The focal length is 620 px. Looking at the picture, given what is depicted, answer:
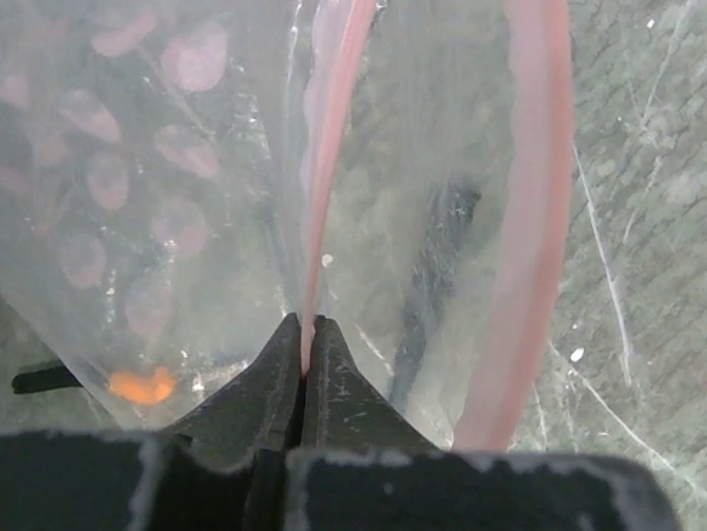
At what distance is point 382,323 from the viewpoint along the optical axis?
1.099 ft

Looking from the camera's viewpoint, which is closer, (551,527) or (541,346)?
(551,527)

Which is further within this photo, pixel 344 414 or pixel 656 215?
pixel 656 215

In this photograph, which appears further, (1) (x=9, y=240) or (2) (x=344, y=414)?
(1) (x=9, y=240)

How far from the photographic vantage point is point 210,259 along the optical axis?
0.34 m

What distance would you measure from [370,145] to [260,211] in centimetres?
6.8

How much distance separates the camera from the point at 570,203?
0.32m

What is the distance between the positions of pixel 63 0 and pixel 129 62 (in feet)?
0.16

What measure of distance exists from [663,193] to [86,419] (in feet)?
1.11

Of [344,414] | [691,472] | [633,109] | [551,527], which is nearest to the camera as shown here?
[551,527]

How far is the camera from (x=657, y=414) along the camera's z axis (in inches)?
13.15

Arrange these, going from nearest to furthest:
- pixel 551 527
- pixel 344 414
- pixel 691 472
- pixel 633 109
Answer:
pixel 551 527 < pixel 344 414 < pixel 633 109 < pixel 691 472

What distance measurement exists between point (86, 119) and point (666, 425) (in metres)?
0.35

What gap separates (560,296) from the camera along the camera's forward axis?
0.33m

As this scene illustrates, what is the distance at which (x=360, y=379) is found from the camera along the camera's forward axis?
0.10 meters

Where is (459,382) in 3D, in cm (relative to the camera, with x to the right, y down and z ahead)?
(5.8, 6.3, 33.9)

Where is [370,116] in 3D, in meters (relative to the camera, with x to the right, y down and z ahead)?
(0.009, -0.077, 0.320)

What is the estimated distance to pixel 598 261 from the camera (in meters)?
0.33

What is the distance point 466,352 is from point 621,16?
18.8cm

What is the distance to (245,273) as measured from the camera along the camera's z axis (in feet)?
1.10

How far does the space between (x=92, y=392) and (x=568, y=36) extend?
0.32 meters

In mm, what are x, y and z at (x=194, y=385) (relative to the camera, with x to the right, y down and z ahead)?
(-88, 66, 340)

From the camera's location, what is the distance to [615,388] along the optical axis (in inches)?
13.12
